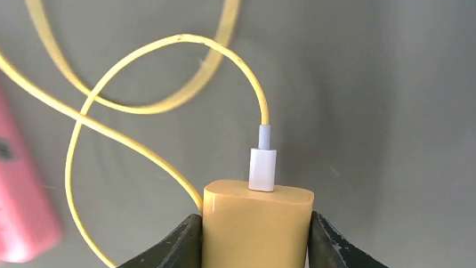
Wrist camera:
Query: If the pink power strip were perfectly sharp in this shot, would any blur on the plug come from it being behind the focus or in front of the focus?
Result: in front of the focus
Query: Compared with the plug, which side edge of the frame is the pink power strip farther from, right or left?
Result: right
Query: Panning a tight window horizontally from the plug toward the pink power strip: is that a pan to the left or right?
Result: left
